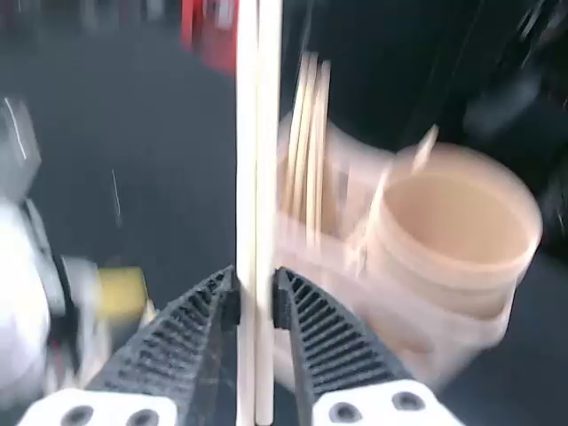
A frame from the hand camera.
Query: What's the range from the camera to the surface at 209,124? Use cm. Leave out the unit.
Result: 43.8
Query: The surface at 489,401 is how far from the camera? Use cm. Leave out the unit.
Result: 30.5
Query: Would you say the surface at 264,204 sits under 7 cm away from the camera?
Result: Nope
Query: Is the camera closer to the surface at 520,349 than to the surface at 130,56?
Result: Yep
Query: What's the straight distance from the surface at 264,204 over to the surface at 489,401? Use cm. Leave out the unit.
Result: 28.6
Query: How much distance separates the camera from the surface at 153,224? Use cm. Leave out the unit.
Result: 35.8
Query: How far does the surface at 117,267 lie from the point of view of this shot? Use cm. Leave out the unit.
Result: 33.2
Query: Distance of the surface at 209,124 relative to the surface at 130,56? Use cm. Leave out the unit.
Result: 15.2
